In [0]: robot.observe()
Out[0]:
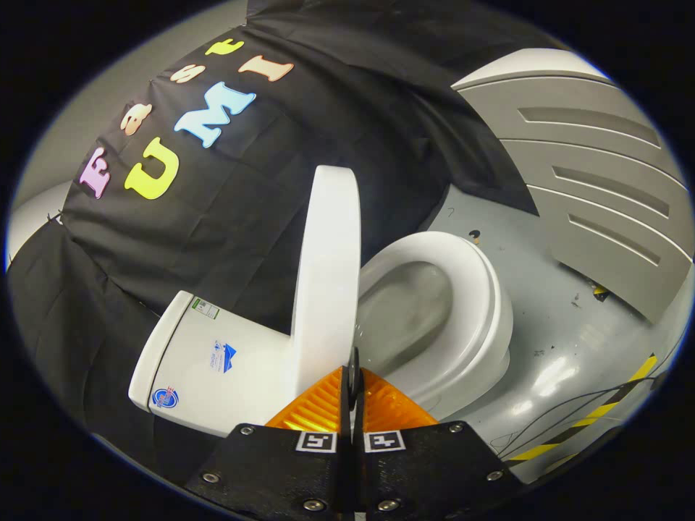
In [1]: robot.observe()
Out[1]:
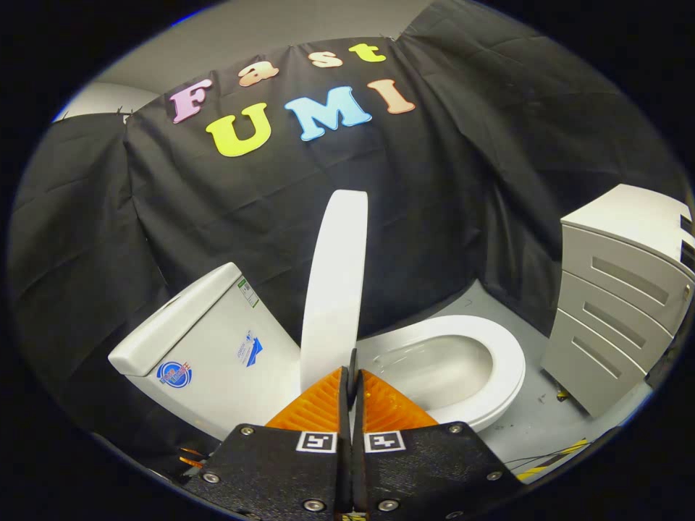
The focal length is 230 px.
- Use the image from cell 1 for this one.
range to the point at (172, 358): 21.4cm
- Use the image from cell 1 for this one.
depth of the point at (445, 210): 113.0cm
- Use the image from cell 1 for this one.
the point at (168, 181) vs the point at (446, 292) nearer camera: The point at (168, 181)
